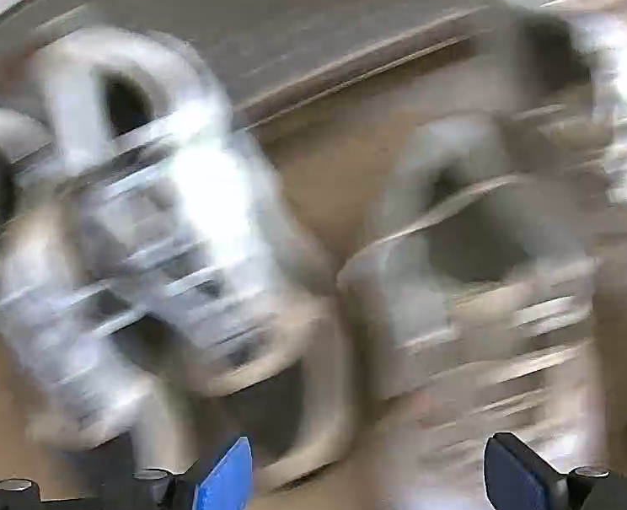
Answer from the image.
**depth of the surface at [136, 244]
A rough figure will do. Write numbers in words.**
two hundred fifty-four millimetres

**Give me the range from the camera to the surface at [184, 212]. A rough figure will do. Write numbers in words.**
two hundred fifty millimetres

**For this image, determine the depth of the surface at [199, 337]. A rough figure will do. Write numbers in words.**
two hundred sixty millimetres

